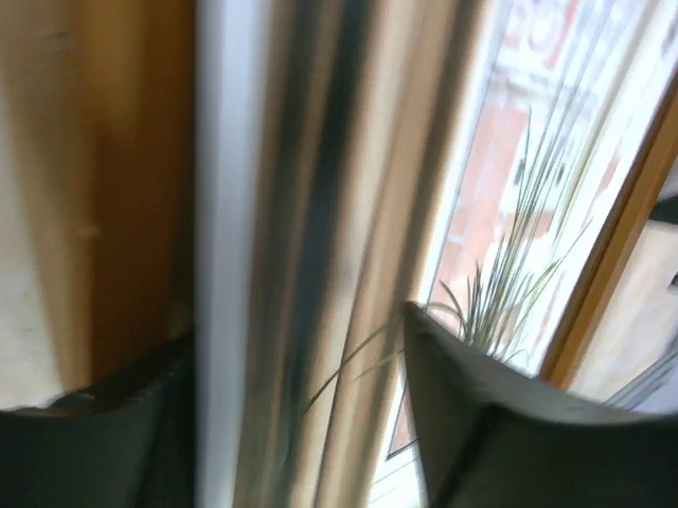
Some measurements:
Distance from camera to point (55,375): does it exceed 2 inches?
yep

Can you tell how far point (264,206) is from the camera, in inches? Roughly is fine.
Roughly 5 inches from the viewpoint.

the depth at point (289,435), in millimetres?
It's about 172 millimetres away.

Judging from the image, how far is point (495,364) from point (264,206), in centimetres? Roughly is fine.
I get 7 centimetres.

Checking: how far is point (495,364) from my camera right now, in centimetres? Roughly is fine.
The depth is 10 centimetres.

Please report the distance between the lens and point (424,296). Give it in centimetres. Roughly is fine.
Approximately 21 centimetres.

